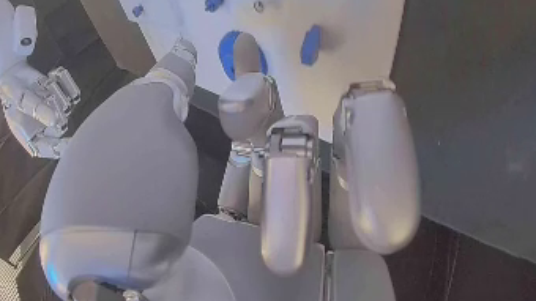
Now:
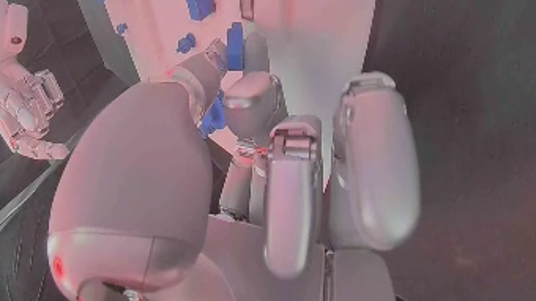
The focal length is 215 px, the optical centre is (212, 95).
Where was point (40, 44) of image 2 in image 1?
[49, 60]
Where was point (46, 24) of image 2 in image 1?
[53, 39]
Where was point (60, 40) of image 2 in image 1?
[69, 52]
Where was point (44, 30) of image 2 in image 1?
[52, 46]
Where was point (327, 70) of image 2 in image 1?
out of view
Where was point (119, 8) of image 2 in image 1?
out of view
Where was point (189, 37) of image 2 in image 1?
out of view
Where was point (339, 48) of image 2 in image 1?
out of view
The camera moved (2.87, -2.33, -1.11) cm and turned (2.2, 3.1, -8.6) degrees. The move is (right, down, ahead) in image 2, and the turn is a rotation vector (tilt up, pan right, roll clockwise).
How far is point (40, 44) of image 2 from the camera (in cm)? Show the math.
Match in image 1: (49, 60)
Lens distortion: too large to triangulate
Depth by eye ≈ 83.3 cm
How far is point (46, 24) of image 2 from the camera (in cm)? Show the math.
Match in image 1: (53, 39)
Lens distortion: too large to triangulate
Depth by eye ≈ 82.7 cm
